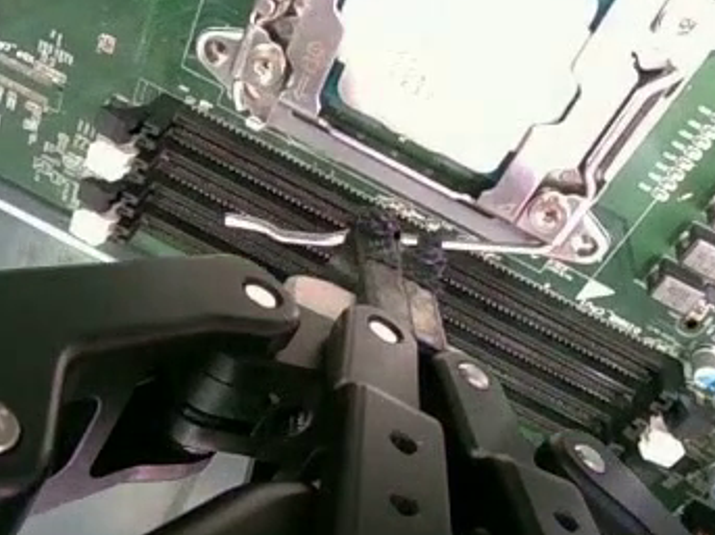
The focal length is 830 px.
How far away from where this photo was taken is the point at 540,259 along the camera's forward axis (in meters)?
0.20

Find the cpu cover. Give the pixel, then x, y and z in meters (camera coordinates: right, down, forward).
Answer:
(286, 11), at (-0.015, -0.053, 0.174)

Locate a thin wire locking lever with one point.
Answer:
[503, 246]

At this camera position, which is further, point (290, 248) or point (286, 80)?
point (290, 248)

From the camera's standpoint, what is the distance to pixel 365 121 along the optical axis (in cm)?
18.3

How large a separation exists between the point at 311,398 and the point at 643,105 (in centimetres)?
9.7

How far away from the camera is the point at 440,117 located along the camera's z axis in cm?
17.6

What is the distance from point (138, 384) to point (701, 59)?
124 mm

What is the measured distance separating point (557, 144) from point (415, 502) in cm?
11.0

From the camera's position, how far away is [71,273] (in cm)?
9.5

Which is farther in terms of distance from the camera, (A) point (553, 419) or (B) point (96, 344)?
(A) point (553, 419)

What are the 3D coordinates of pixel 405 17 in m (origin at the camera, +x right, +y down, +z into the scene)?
(0.009, -0.049, 0.167)

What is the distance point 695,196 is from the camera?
7.10 inches

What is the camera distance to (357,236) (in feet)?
0.51

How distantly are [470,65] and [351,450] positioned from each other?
104mm

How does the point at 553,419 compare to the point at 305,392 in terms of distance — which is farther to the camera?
the point at 553,419

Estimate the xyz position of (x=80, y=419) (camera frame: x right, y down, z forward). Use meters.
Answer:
(-0.032, 0.017, 0.092)

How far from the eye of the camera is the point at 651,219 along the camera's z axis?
18.5 cm

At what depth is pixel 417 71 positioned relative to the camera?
0.562 feet
